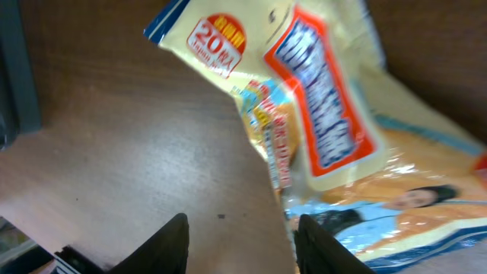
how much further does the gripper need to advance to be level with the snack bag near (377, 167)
2.4 centimeters

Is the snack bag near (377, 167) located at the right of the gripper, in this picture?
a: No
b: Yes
b

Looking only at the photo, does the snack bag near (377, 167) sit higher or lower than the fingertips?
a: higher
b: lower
a

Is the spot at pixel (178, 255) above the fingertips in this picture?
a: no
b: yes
a

